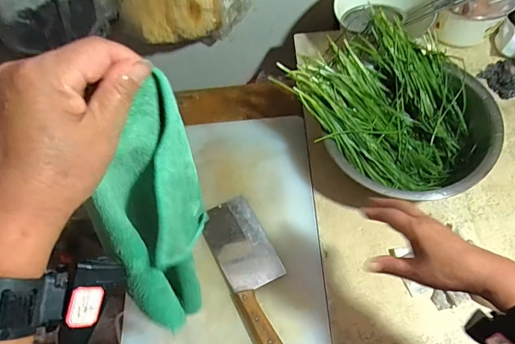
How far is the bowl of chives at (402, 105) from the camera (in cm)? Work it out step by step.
Endpoints: (343, 34), (462, 191)
Physical span ≈ 37.4 cm
Apparent span = √((462 − 343)² + (191 − 34)²) = 197 px
Focal length ≈ 380 px
Depth = focal length × physical span / apparent span = 380 × 37.4 / 197 = 72.1 cm
